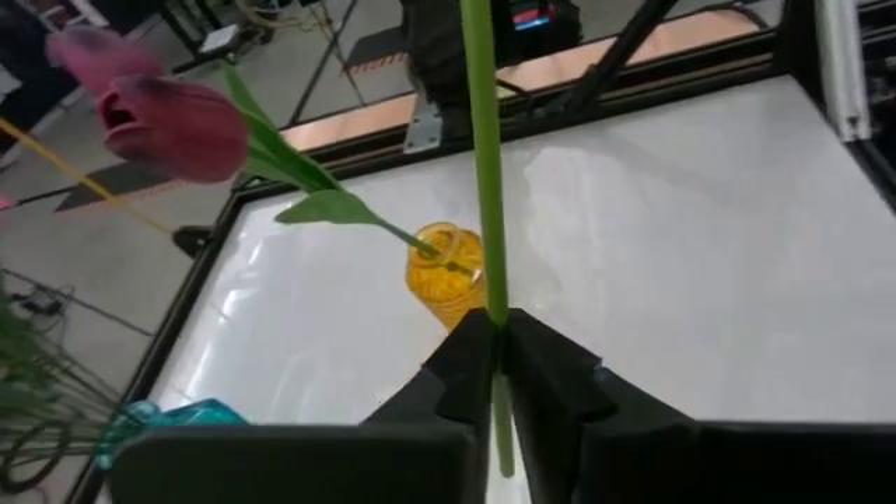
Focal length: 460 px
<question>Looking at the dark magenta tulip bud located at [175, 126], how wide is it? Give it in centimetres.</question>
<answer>Approximately 3 cm.</answer>
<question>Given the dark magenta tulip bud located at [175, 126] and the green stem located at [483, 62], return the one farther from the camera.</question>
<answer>The dark magenta tulip bud.</answer>
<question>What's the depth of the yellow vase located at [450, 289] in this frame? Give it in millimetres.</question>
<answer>Approximately 353 mm.</answer>
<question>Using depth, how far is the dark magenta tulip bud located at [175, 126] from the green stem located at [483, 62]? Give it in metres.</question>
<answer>Approximately 0.12 m.</answer>
